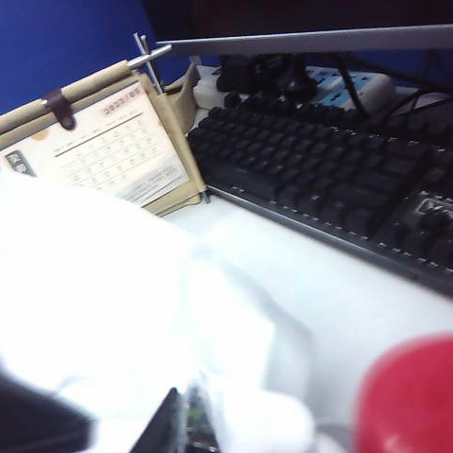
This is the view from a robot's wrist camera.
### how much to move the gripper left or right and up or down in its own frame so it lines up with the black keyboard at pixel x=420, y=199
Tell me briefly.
You'd move 15.2 cm to the right and 7.1 cm down.

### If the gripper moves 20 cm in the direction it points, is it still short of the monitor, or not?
Yes.

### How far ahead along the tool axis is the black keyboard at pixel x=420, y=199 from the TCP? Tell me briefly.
The black keyboard is 22.8 cm ahead.

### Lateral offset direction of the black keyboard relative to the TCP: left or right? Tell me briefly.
I'm going with right.

